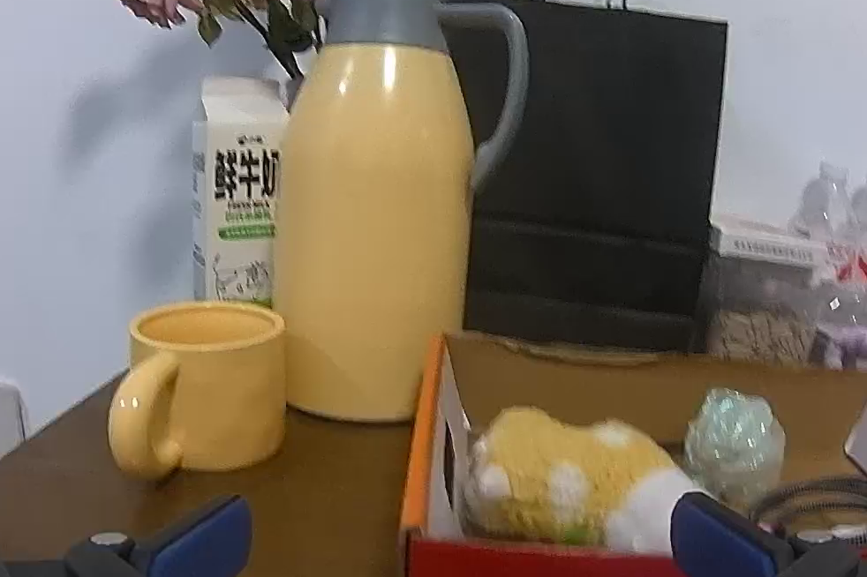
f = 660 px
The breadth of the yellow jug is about 13.0 centimetres.
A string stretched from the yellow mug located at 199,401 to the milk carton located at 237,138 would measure 24.6 centimetres.
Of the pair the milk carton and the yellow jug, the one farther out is the milk carton.
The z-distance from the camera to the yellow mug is 33.9 centimetres.
